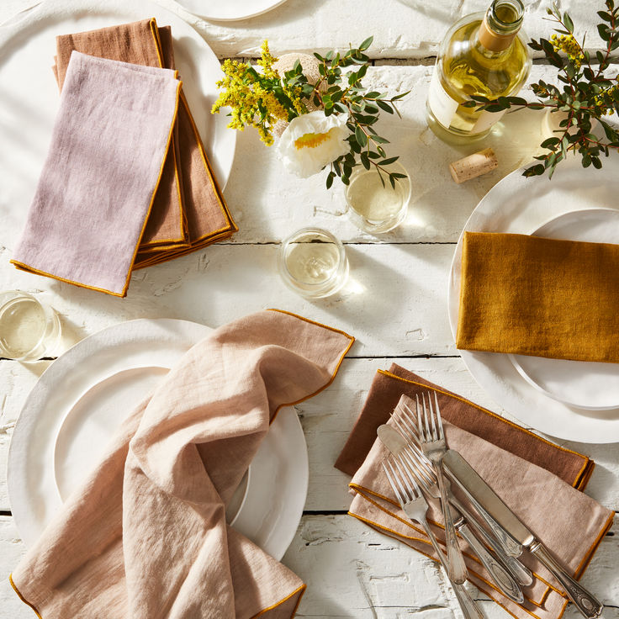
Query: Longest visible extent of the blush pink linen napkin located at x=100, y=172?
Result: Around 0.215 m.
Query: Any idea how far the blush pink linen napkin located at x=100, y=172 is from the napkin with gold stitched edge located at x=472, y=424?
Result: Around 0.430 m.
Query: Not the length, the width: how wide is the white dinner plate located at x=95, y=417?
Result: Around 0.282 m.
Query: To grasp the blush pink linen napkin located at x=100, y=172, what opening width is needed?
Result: Around 0.109 m.
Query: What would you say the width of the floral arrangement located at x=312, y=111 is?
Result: Around 0.177 m.
